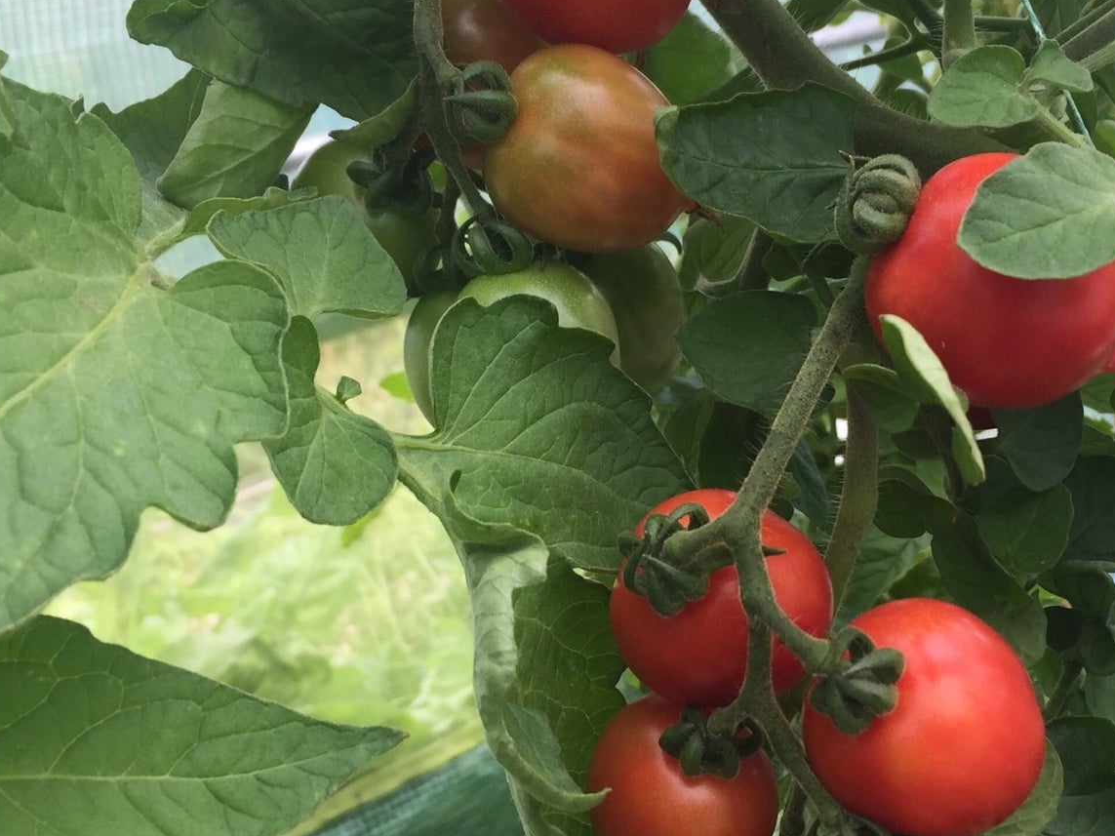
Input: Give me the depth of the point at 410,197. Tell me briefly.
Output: The point at 410,197 sits 0.332m from the camera.
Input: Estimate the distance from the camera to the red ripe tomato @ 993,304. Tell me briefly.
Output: The red ripe tomato @ 993,304 is at a depth of 0.274m.
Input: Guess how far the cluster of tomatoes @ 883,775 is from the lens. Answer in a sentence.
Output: In camera coordinates, the cluster of tomatoes @ 883,775 has a depth of 0.278m.
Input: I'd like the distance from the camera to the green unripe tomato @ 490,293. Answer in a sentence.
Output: The green unripe tomato @ 490,293 has a depth from the camera of 0.319m.
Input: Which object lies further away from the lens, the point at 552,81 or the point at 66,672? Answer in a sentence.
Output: Out of the point at 552,81 and the point at 66,672, the one further from the camera is the point at 552,81.
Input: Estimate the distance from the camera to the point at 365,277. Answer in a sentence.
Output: The estimated depth of the point at 365,277 from the camera is 0.291m.
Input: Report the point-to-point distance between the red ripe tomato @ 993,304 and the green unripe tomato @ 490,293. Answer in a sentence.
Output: The vector from the red ripe tomato @ 993,304 to the green unripe tomato @ 490,293 has a length of 0.096m.
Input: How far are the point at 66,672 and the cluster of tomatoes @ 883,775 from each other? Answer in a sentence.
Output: The distance separating the point at 66,672 and the cluster of tomatoes @ 883,775 is roughly 0.128m.
